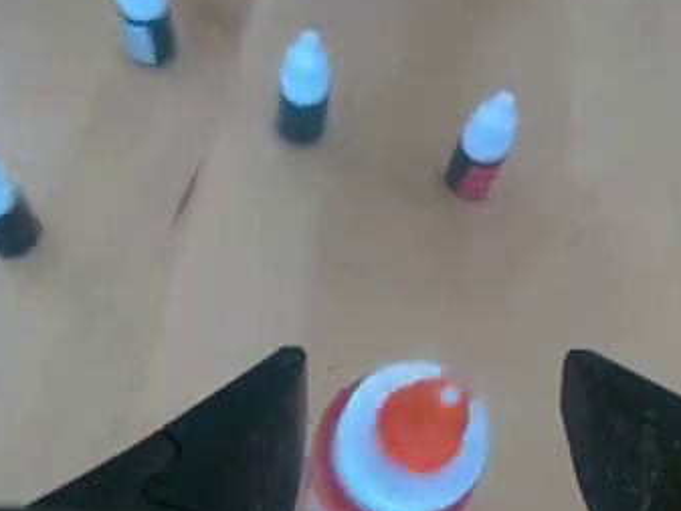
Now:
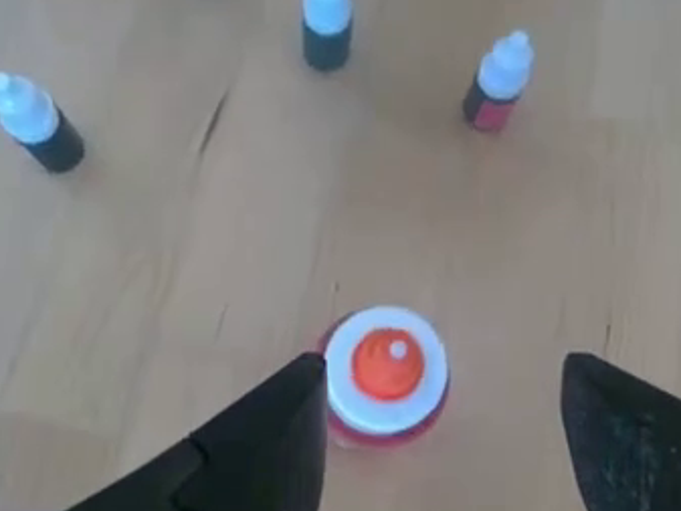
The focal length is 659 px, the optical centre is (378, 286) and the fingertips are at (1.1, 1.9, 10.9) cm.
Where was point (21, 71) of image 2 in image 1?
out of view
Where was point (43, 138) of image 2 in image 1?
out of view
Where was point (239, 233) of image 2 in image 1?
[217, 310]
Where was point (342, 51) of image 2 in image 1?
[320, 122]
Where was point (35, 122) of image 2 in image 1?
out of view
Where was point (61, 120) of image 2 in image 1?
[18, 196]
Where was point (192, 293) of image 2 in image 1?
[167, 377]
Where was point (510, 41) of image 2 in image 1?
[494, 105]
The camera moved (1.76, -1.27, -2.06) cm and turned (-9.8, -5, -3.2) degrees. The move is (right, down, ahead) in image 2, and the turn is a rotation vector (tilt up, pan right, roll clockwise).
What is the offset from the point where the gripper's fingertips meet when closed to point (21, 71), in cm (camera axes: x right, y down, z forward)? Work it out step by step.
In image 1: out of view, so can't triangulate
Estimated depth ≈ 25.6 cm
Right of the camera = (x - centre x) · depth / focal length = (21 - 378) · 25.6 / 659 = -13.9 cm
Down from the camera = (y - centre y) · depth / focal length = (71 - 286) · 25.6 / 659 = -8.4 cm
From the fingertips = (right, down, depth) - fingertips = (-13.9, -8.4, 25.6) - (1.1, 1.9, 10.9) = (-15.0, -10.3, 14.7) cm
Is that point where the fingertips would close? no
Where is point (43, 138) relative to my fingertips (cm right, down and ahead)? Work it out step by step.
In image 1: out of view, so can't triangulate
Estimated depth ≈ 22.3 cm
Right of the camera = (x - centre x) · depth / focal length = (43 - 378) · 22.3 / 659 = -11.3 cm
Down from the camera = (y - centre y) · depth / focal length = (138 - 286) · 22.3 / 659 = -5.0 cm
From the fingertips = (right, down, depth) - fingertips = (-11.3, -5.0, 22.3) - (1.1, 1.9, 10.9) = (-12.4, -6.9, 11.4) cm
Is that point where the fingertips would close? no
